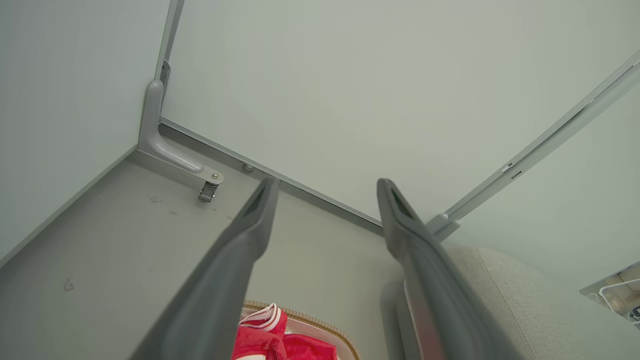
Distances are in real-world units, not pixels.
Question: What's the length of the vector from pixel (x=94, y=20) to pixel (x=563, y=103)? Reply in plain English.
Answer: The vector from pixel (x=94, y=20) to pixel (x=563, y=103) has a length of 98.6 cm.

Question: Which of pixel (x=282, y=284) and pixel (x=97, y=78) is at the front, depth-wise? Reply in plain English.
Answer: Looking at pixel (x=282, y=284) and pixel (x=97, y=78), what sits nearer the lens is pixel (x=97, y=78).

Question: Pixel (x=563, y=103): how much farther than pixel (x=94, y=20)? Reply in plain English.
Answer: From the viewpoint, pixel (x=563, y=103) is farther than pixel (x=94, y=20) by approximately 34.5 cm.

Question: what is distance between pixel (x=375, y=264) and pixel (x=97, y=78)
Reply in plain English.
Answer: The vector from pixel (x=375, y=264) to pixel (x=97, y=78) has a length of 84.9 cm.

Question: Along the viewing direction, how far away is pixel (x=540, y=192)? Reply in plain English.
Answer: Pixel (x=540, y=192) appears at a camera distance of 79.7 cm.

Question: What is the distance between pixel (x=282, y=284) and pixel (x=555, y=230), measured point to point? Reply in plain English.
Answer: The actual distance between pixel (x=282, y=284) and pixel (x=555, y=230) is close to 104.8 cm.

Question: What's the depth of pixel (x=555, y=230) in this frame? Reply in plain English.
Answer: Seen from the camera, pixel (x=555, y=230) lies at a depth of 90.2 cm.

